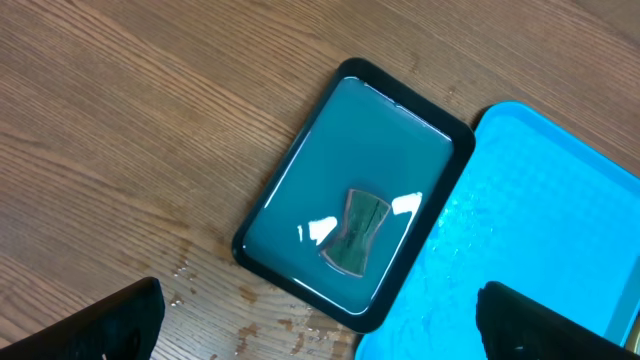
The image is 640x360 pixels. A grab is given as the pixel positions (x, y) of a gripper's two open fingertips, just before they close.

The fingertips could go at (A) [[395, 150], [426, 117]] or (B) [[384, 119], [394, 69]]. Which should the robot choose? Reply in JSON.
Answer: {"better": "B", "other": "too_narrow"}

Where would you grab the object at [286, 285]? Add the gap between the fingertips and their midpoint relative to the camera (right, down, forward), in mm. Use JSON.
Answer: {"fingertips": [[409, 212], [438, 236]], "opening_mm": 47, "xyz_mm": [127, 54, 400]}

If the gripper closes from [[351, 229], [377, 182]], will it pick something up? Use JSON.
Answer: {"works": false, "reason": "slips"}

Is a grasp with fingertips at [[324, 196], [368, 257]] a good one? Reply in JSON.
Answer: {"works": false, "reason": "slips"}

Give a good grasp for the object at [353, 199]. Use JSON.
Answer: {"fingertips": [[340, 183], [387, 241]]}

